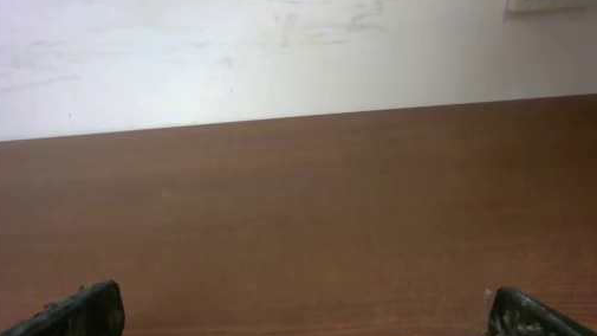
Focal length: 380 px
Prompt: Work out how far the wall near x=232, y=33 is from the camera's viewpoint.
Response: Roughly 55.9 cm.

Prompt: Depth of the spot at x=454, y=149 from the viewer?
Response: Roughly 49.2 cm.

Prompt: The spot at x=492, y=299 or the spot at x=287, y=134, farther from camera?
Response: The spot at x=287, y=134.

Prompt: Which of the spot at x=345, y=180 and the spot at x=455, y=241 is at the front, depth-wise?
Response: The spot at x=455, y=241.

